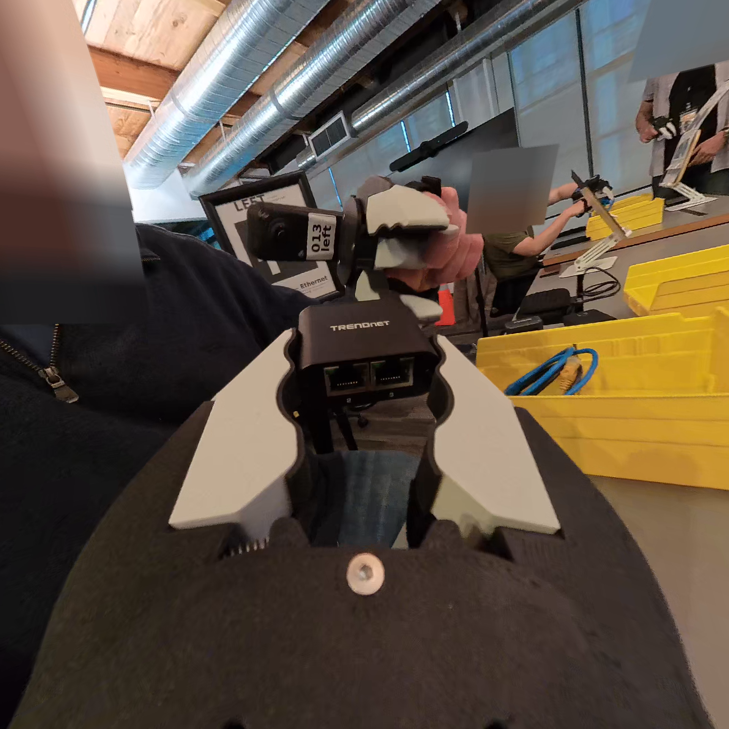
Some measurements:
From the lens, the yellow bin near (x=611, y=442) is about 0.3 meters away.
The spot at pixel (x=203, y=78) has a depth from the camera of 2.7 meters.
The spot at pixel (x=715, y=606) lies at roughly 0.2 meters from the camera.
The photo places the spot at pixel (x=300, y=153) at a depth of 4.7 meters.
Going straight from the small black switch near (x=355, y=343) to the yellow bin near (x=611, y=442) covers 0.3 meters.
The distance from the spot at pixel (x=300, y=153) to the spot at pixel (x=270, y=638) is 5.8 meters.
